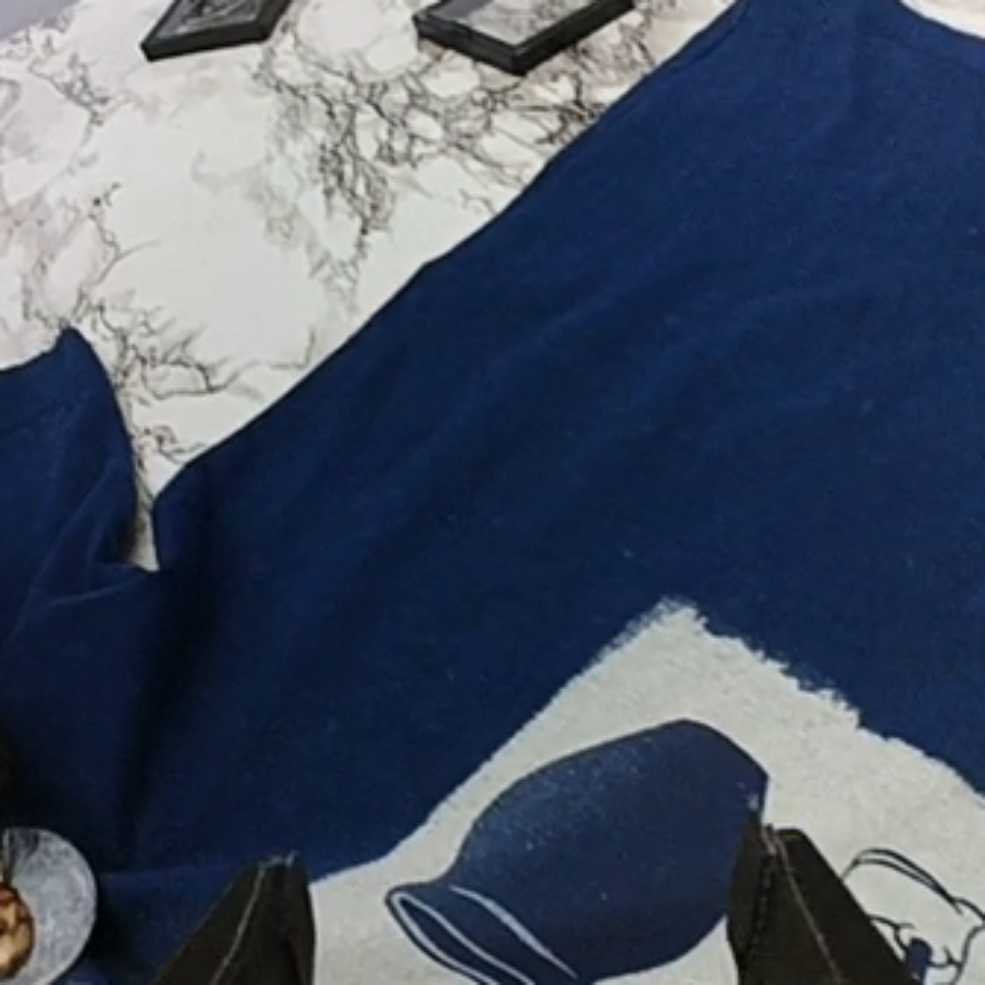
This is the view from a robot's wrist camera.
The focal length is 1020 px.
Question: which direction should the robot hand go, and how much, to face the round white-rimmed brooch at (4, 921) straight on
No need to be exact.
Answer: 10 cm left; 9 cm down

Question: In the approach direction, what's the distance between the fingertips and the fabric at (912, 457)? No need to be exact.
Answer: 14 cm

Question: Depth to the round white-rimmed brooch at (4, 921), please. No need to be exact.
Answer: 18 cm

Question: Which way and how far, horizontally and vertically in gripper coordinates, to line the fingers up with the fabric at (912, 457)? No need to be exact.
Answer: 10 cm right; 3 cm down

